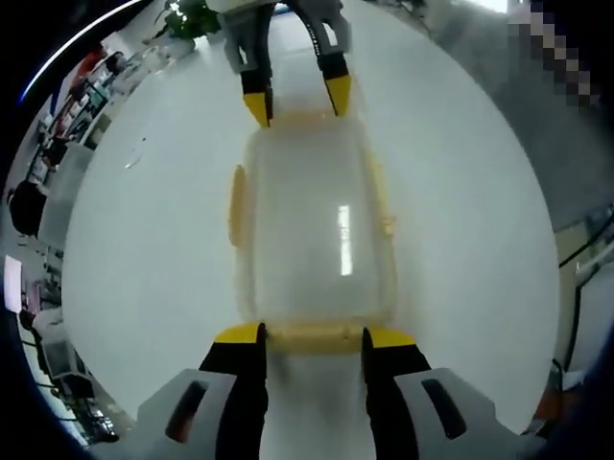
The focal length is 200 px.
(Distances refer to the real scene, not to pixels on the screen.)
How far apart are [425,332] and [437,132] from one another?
18.4 centimetres

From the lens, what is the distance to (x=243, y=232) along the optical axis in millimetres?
161

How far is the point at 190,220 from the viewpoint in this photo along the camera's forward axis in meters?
0.18

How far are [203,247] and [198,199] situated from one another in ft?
0.17

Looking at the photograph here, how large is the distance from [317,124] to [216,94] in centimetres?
20.5

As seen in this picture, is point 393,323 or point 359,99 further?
point 359,99

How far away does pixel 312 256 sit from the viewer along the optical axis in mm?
147

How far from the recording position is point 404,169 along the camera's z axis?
0.16 meters

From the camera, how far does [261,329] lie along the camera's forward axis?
0.330 feet

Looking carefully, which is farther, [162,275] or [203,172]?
[203,172]

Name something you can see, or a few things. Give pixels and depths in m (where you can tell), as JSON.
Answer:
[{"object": "white round worktop", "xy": [460, 240], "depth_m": 0.131}, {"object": "clear plastic food container", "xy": [312, 225]}]

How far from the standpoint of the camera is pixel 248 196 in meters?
0.17

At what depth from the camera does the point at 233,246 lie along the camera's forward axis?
0.16 meters

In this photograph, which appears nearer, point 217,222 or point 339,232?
point 339,232

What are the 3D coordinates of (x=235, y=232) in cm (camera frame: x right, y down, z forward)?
(-6.5, 0.1, 16.2)

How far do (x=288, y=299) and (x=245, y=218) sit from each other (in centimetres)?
7.5

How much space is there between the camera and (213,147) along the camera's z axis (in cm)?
20.2

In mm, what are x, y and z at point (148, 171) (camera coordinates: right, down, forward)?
(-250, -91, 223)
